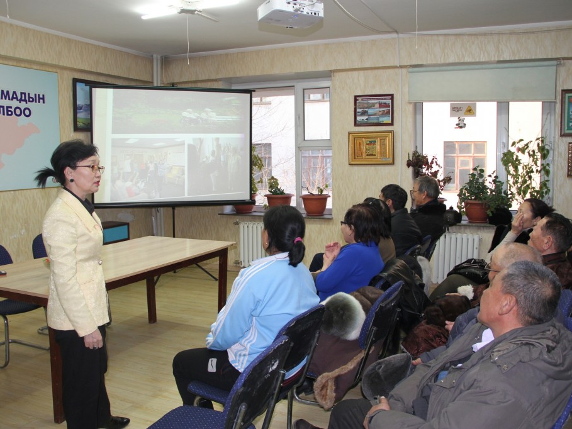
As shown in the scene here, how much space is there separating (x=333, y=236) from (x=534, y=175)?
2.25 meters

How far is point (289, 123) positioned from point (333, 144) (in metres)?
0.77

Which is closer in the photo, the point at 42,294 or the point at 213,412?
the point at 213,412

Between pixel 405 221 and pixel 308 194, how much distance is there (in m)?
2.33

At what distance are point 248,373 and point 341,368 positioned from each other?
88 cm

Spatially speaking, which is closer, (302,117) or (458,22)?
(458,22)

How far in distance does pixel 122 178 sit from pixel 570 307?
459 cm

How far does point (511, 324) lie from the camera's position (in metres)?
1.63

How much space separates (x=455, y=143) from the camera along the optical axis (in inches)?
223

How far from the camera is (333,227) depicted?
598cm

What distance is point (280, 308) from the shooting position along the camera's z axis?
2.10 metres

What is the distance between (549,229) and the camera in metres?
2.82

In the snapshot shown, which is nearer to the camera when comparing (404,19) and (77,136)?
(404,19)

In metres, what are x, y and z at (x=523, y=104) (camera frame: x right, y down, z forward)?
(2.49, -1.15, 5.33)

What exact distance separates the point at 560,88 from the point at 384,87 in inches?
68.3

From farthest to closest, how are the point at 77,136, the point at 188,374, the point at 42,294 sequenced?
the point at 77,136
the point at 42,294
the point at 188,374

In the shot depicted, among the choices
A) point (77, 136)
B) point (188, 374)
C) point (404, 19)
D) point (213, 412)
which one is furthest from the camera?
point (77, 136)

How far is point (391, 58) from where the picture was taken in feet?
17.8

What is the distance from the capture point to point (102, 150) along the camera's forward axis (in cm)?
549

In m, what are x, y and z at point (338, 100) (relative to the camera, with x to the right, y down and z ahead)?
(0.60, -1.29, 5.80)

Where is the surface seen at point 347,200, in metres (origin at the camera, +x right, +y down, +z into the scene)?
(0.71, -0.16, 5.90)

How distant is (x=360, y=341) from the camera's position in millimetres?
2406

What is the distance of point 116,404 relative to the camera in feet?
9.94
